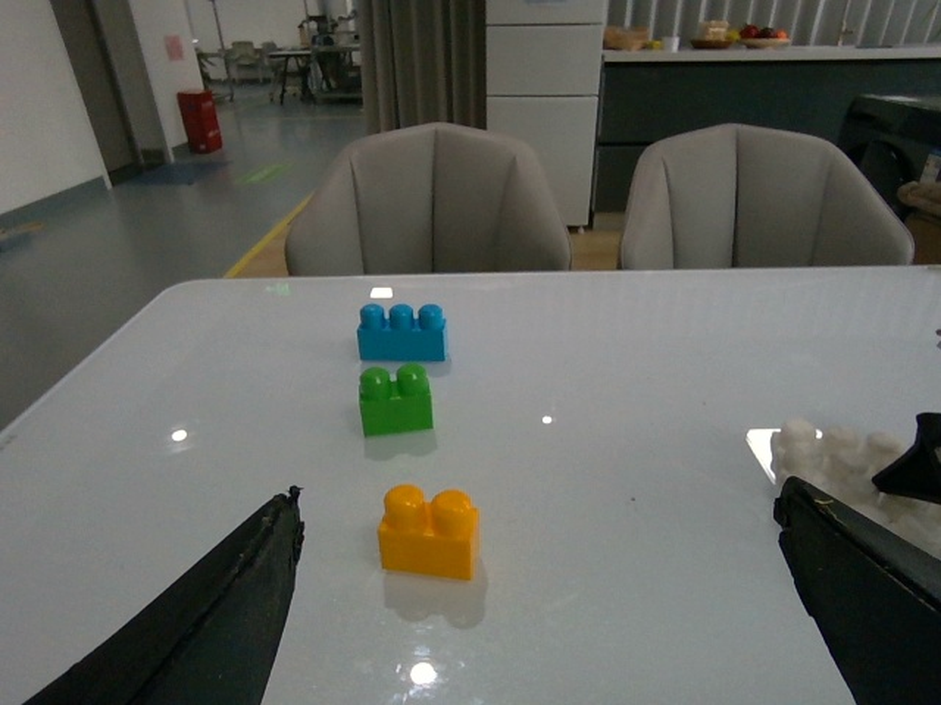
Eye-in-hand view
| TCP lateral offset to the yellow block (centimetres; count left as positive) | 3.6 |
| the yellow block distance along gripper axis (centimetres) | 19.8 |
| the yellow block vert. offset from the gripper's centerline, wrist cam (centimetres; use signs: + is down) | 21.9 |
